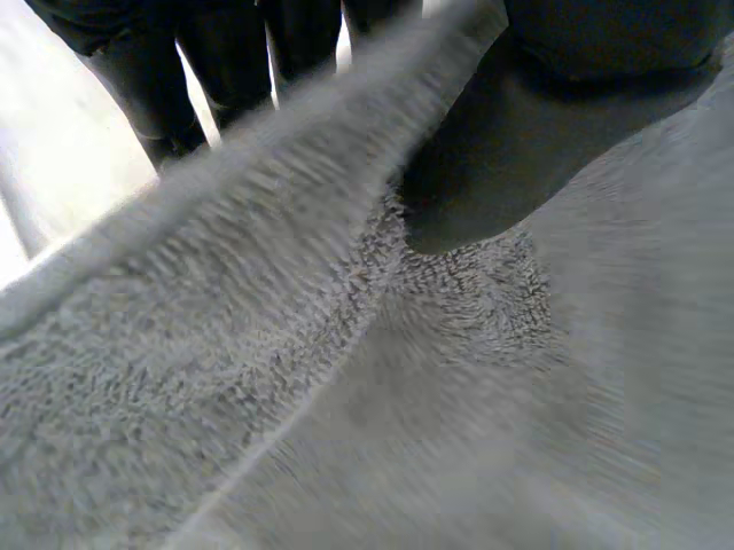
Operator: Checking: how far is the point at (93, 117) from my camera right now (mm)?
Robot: Approx. 622 mm.
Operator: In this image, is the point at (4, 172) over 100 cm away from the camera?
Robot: No.
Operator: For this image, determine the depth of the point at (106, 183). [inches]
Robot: Approx. 23.8 in.
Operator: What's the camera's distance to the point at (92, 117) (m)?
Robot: Approx. 0.622 m.
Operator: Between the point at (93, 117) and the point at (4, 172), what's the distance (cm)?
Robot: Approx. 13.7 cm.
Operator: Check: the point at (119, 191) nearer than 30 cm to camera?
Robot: No.
